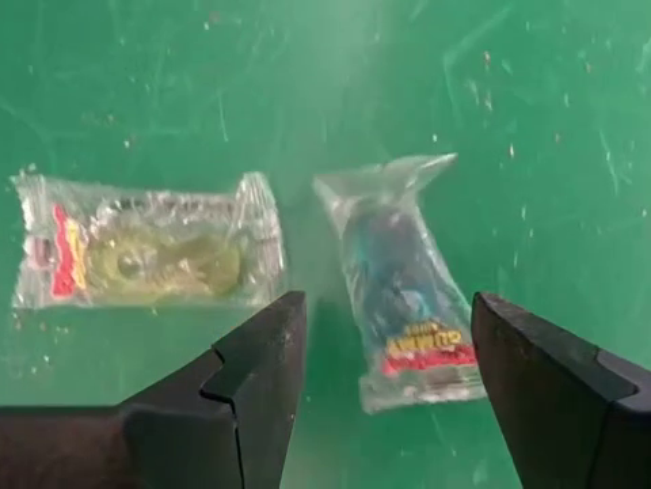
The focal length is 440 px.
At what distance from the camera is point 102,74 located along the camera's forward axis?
146 mm

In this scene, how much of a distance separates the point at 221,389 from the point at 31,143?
0.402ft

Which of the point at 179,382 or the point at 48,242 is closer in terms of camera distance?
the point at 179,382

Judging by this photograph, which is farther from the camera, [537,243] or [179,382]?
[537,243]

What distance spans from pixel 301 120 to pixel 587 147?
89 mm

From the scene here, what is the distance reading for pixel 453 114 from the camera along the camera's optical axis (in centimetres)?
13.4

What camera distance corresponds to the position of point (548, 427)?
2.78 inches

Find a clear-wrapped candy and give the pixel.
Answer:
[400,299]

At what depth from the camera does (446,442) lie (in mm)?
118

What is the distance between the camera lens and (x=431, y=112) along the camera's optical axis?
13.5 cm

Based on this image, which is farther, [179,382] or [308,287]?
[308,287]

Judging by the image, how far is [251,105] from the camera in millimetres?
140

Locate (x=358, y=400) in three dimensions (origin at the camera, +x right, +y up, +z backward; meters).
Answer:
(0.009, -0.043, -0.122)

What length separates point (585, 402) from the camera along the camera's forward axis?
0.198 feet

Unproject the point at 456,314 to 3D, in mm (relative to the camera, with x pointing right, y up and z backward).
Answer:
(37, -20, -122)

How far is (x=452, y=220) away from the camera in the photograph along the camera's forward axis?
5.05 inches

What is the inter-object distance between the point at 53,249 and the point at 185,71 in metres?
0.067
